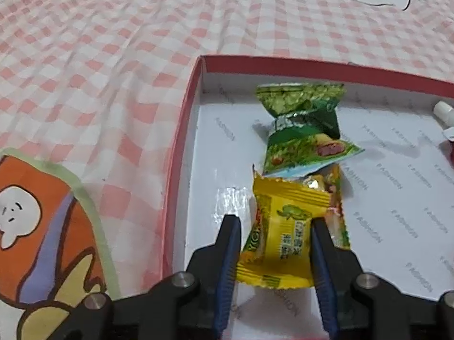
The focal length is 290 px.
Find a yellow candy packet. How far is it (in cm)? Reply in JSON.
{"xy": [273, 259], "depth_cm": 10.5}
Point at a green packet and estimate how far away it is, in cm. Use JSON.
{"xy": [303, 143], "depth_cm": 15.7}
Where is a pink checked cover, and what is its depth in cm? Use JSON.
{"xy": [39, 123], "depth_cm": 17.2}
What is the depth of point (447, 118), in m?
0.22
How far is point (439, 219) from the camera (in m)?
0.17
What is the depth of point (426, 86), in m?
0.22
